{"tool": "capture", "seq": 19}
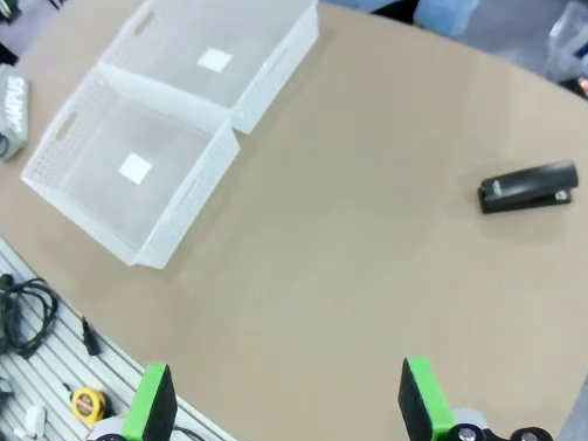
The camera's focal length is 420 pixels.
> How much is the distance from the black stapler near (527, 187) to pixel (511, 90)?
16.9 cm.
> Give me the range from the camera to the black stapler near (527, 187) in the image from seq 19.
41.1 cm.
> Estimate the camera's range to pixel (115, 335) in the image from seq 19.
51.7 cm.
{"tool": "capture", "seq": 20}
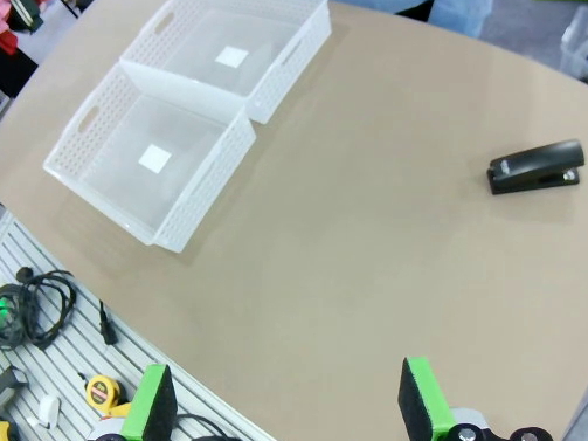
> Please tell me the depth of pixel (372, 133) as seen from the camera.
53.5 cm.
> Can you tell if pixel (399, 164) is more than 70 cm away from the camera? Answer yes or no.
No.
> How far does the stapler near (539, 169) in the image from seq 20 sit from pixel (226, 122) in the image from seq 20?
41.6 cm.
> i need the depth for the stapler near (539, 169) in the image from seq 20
41.2 cm.
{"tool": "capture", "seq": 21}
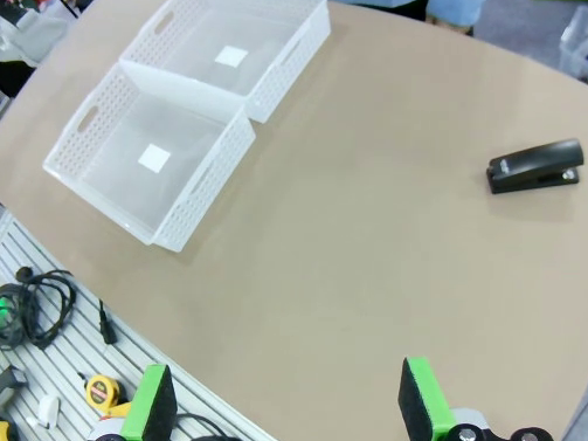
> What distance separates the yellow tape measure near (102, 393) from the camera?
60.9 cm.
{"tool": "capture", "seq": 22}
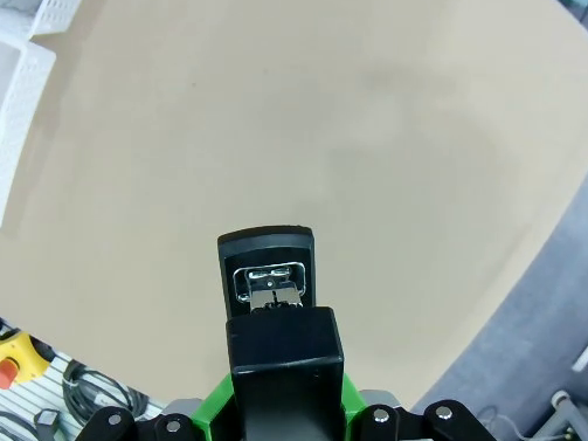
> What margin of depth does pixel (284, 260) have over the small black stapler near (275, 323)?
2.2 cm.
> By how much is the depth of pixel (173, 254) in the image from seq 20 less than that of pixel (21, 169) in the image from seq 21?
18.1 cm.
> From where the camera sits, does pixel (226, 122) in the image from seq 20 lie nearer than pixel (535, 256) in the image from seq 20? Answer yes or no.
No.
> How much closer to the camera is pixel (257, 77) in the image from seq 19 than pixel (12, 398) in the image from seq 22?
11.6 cm.
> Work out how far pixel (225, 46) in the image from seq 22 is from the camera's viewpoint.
33.4 cm.
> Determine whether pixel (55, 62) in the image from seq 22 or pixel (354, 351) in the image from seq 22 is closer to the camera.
Pixel (55, 62) in the image from seq 22.
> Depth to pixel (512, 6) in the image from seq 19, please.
161.9 cm.
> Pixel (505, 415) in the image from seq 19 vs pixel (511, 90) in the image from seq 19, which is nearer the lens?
Pixel (505, 415) in the image from seq 19.
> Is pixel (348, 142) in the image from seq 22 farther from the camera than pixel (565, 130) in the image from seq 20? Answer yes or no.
No.
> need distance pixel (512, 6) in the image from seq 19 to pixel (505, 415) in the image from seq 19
190.0 cm.
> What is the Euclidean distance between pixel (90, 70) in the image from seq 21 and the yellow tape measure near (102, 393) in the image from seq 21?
62.8 cm.
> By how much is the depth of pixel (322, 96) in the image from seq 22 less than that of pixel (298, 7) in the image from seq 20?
25.0 cm.
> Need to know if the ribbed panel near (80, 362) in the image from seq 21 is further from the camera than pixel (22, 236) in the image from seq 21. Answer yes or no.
No.
